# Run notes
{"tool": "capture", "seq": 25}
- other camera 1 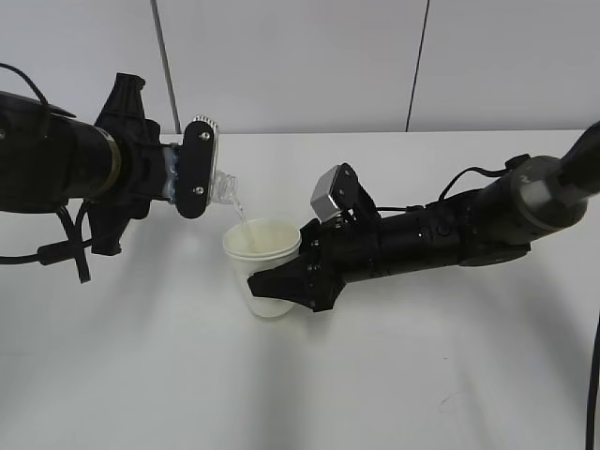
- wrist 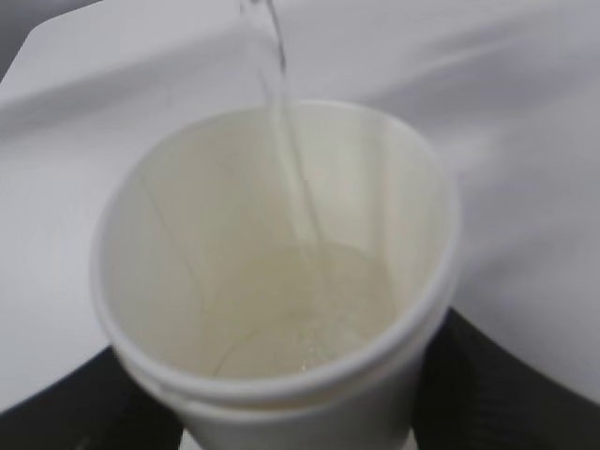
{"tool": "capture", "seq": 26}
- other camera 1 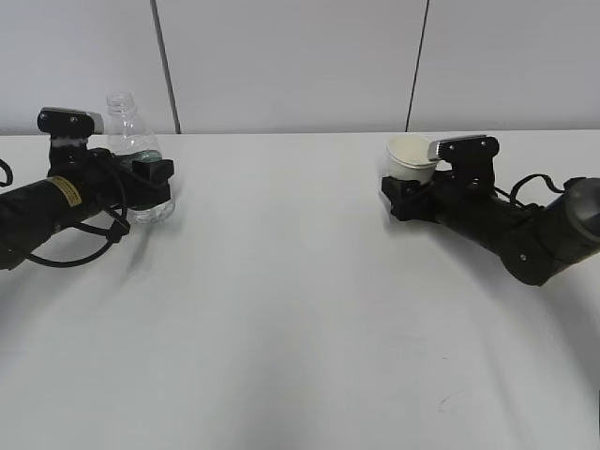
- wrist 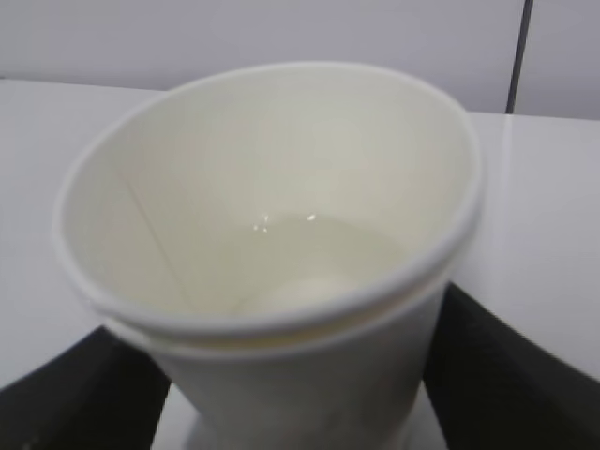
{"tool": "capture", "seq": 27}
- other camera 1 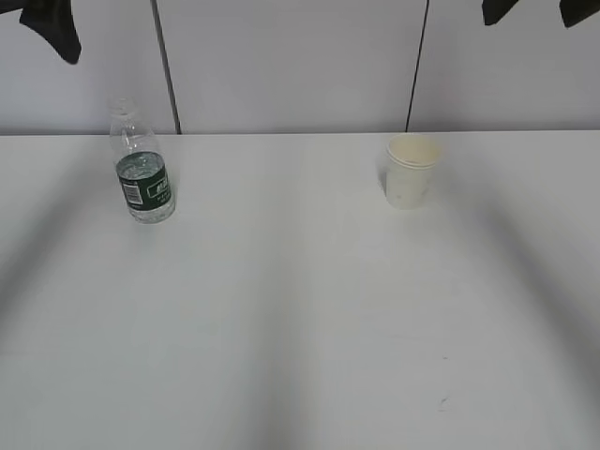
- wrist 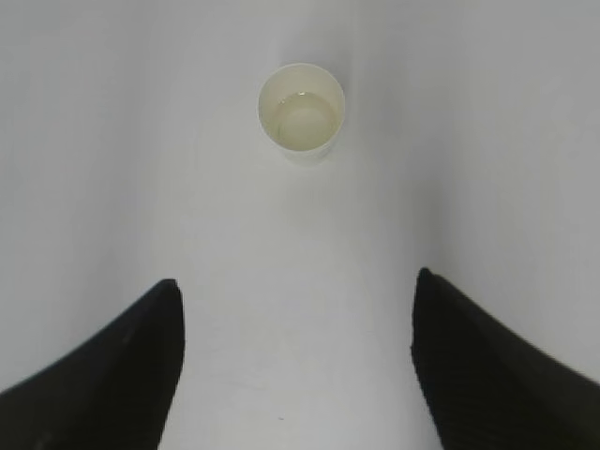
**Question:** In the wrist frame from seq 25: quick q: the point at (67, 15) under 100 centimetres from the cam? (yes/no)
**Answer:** yes

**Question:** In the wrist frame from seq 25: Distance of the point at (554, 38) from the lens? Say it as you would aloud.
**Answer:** twenty-nine centimetres

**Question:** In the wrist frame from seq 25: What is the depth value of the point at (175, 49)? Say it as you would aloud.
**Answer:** forty-four centimetres

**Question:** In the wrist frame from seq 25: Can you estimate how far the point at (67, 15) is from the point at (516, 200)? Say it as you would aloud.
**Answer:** sixty-two centimetres

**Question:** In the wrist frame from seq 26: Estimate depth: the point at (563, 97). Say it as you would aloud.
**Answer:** twenty-five centimetres

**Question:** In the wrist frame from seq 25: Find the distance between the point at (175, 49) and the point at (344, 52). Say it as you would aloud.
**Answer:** eighteen centimetres

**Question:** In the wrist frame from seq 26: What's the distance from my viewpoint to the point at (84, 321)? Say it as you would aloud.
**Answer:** seventeen centimetres

